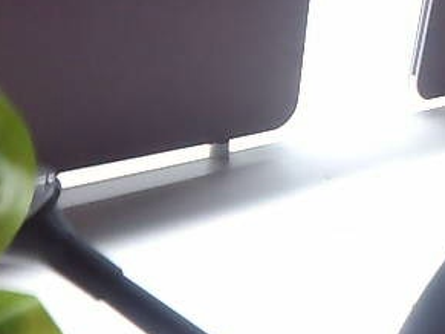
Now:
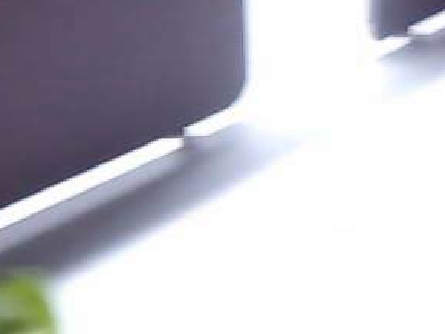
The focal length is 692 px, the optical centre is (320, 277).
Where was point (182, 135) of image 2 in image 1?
[224, 147]
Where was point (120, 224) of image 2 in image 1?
[144, 216]
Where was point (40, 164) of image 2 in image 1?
[77, 143]
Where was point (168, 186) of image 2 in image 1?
[200, 191]
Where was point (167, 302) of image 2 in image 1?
[174, 295]
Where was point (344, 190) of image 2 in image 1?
[376, 224]
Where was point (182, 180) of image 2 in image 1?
[215, 188]
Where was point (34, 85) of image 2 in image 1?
[88, 61]
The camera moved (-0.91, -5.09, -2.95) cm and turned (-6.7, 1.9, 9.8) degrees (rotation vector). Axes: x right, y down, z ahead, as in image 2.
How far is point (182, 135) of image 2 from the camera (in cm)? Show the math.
Same point in image 1: (224, 147)
Lens distortion: small
With the camera's turn undone = (224, 147) rotated by (6.7, -1.9, -9.8) degrees = (169, 81)
Parallax in y = 81 - 135 = -54 px
Pixels from centre = 81 - 277 = -196 px
Depth = (focal length * move down - pixels from centre * move ahead) / parallax = (692 * (-5.09) - (-196) * (-2.95)) / (-54) = (-3522.28 - 578.2) / (-54) = -4100.48 / (-54) = 75.9 cm
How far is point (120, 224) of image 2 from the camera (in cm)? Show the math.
Same point in image 1: (144, 216)
Lens distortion: small
With the camera's turn undone = (144, 216) rotated by (6.7, -1.9, -9.8) degrees = (102, 167)
Parallax in y = 167 - 224 = -57 px
Pixels from centre = 167 - 277 = -110 px
Depth = (focal length * move down - pixels from centre * move ahead) / parallax = (692 * (-5.09) - (-110) * (-2.95)) / (-57) = (-3522.28 - 324.5) / (-57) = -3846.78 / (-57) = 67.5 cm
